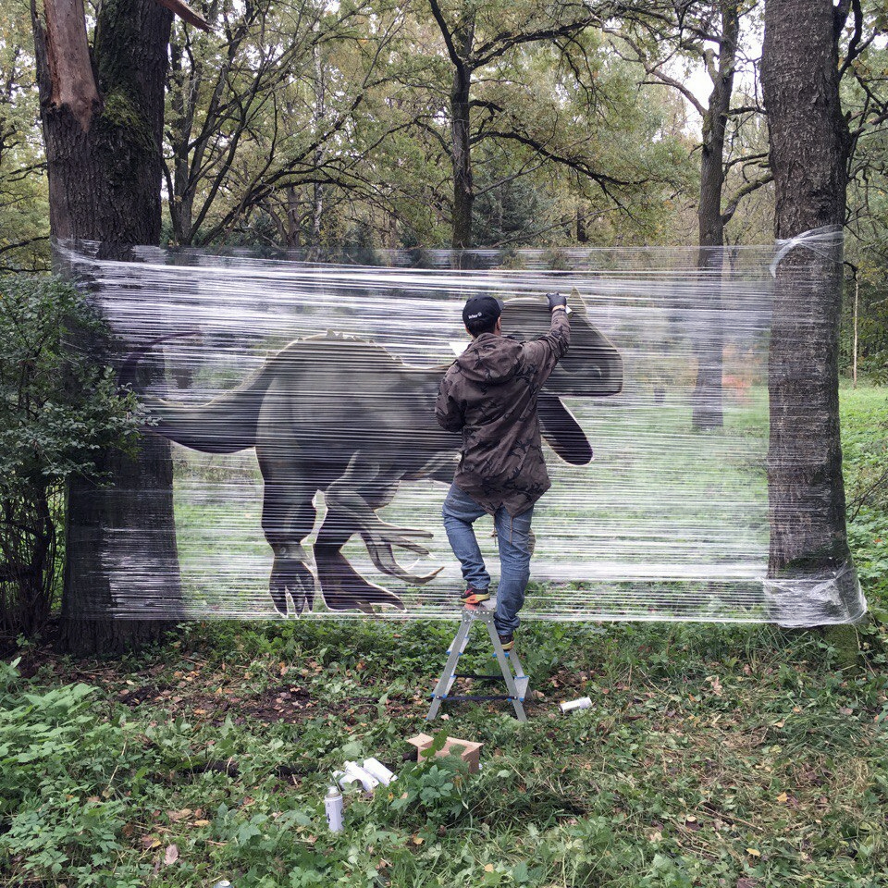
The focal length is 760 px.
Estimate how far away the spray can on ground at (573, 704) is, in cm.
339.8
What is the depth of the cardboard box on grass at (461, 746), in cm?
291.2
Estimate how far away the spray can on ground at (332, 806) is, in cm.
257.6
